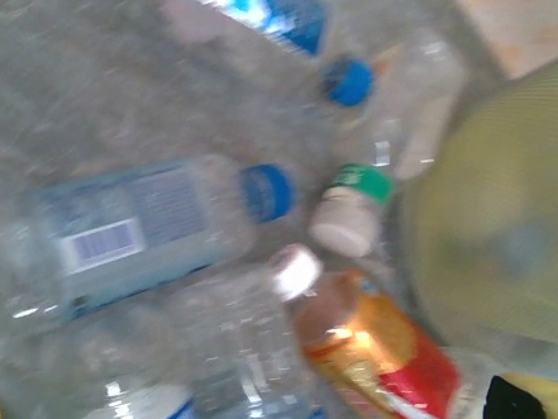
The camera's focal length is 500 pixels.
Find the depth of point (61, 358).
~21.6 cm
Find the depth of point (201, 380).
~22.9 cm
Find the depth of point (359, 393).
~28.0 cm
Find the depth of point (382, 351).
~27.4 cm
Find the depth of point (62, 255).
~18.7 cm
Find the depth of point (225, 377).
~22.9 cm
